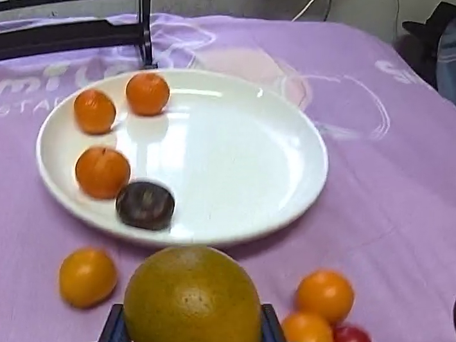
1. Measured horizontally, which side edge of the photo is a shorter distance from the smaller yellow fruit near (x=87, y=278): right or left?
Left
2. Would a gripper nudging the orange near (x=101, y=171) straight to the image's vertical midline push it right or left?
Right
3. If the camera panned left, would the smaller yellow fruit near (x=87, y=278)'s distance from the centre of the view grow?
No
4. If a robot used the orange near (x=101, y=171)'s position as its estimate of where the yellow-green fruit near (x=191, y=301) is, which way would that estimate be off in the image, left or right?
Left
